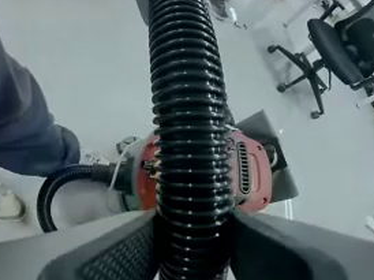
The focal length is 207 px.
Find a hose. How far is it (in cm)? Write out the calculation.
Position in the image: (187, 154)
Endpoints: (156, 154), (229, 154)
Size in pixels = 229 − 156 = 73 px
True size ≈ 3.6 cm
Distance from the camera = focal length × true size / size in pixels = 207 × 3.6 / 73 = 10.2 cm
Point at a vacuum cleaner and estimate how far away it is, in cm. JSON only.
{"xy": [246, 168], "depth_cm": 38.6}
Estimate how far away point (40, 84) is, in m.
0.69
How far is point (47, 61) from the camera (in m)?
0.73
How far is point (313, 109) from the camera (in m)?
1.54
